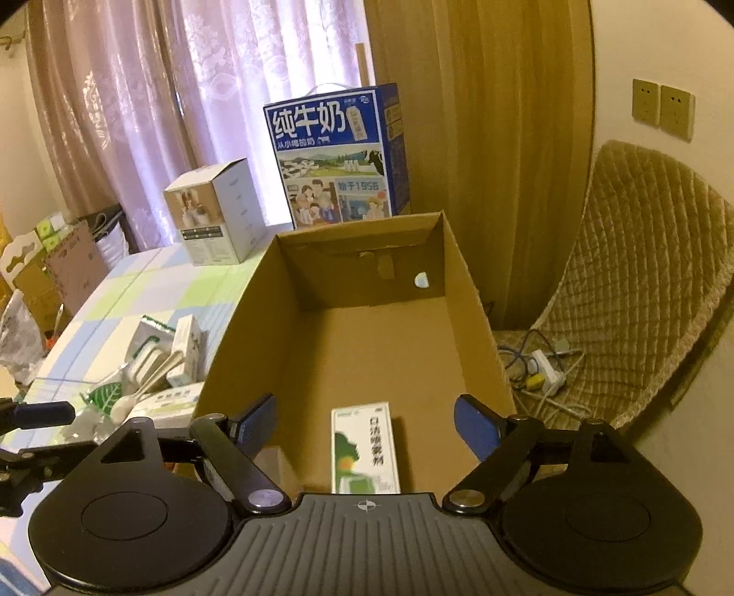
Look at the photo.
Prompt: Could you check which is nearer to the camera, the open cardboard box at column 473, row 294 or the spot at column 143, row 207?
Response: the open cardboard box at column 473, row 294

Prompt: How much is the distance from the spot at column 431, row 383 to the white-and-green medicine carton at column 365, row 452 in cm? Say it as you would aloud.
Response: twelve centimetres

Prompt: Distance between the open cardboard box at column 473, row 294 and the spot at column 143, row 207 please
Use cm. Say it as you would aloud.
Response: one hundred eighty centimetres

